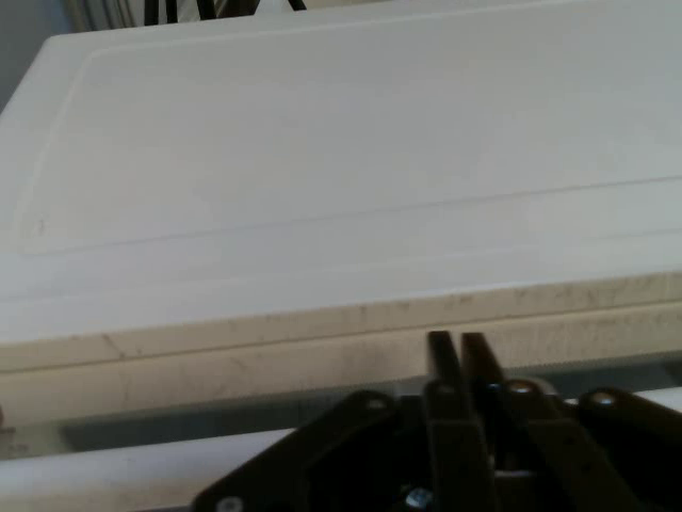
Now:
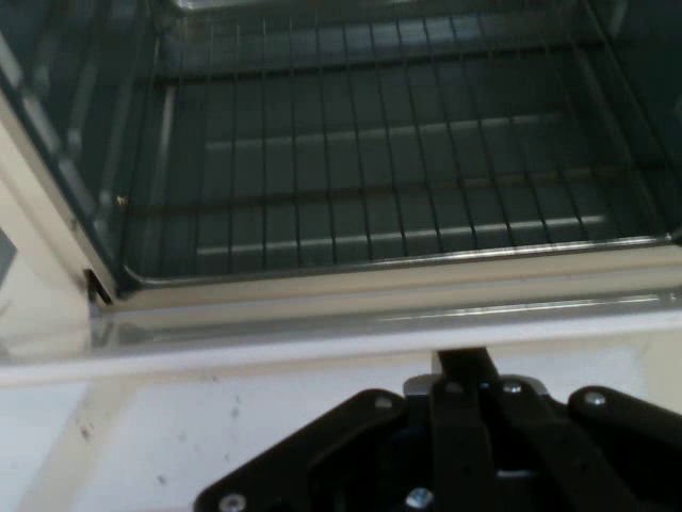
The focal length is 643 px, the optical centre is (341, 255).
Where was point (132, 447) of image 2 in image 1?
out of view
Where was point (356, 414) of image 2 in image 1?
on the gripper
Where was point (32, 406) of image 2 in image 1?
out of view
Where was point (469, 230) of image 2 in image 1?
out of view
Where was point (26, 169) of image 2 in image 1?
out of view
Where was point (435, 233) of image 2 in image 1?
out of view
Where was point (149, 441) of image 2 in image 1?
out of view
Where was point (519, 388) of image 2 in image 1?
on the gripper
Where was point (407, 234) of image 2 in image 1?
out of view
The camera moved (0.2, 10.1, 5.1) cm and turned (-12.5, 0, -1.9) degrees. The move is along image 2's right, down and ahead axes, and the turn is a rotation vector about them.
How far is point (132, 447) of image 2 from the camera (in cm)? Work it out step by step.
In image 1: out of view, so can't triangulate
Estimated depth ≈ 39.6 cm
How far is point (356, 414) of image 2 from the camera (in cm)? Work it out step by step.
In image 1: it moves with the camera, so can't triangulate
Estimated depth ≈ 13.0 cm
